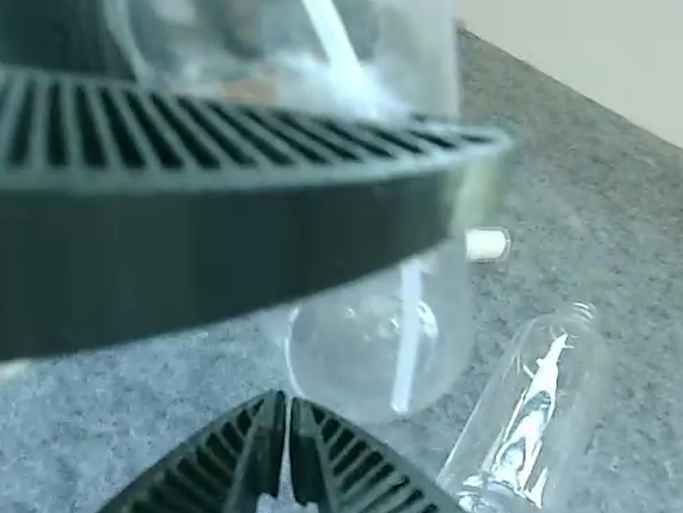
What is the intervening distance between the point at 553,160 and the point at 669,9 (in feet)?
0.365

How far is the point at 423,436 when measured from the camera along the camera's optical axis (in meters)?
0.249

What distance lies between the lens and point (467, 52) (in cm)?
46.9

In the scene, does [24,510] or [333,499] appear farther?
[24,510]

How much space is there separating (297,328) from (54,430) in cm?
10.2

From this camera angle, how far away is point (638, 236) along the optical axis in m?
0.363

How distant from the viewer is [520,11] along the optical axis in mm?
455

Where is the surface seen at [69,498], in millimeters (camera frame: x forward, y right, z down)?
(208, -91, 80)

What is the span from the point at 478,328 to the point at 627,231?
5.13 inches

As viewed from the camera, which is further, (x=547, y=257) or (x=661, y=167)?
(x=661, y=167)

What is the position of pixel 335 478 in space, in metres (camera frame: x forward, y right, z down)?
(0.099, -0.001, 0.035)

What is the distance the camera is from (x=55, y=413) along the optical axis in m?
0.226

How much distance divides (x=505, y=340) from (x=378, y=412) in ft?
0.249

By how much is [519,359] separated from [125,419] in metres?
0.169

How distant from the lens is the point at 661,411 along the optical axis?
0.281 m

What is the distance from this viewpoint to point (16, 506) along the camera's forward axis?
203mm

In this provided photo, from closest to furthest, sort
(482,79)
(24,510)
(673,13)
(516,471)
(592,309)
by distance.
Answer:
(24,510), (516,471), (592,309), (673,13), (482,79)

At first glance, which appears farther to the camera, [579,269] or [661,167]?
[661,167]

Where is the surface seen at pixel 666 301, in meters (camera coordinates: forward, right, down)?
(0.331, 0.169, 0.024)

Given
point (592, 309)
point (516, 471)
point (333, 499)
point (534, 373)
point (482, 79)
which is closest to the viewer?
point (333, 499)

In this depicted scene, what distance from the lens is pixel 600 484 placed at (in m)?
0.250

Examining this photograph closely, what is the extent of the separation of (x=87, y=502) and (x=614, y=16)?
40.6 centimetres

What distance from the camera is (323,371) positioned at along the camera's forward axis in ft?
0.854
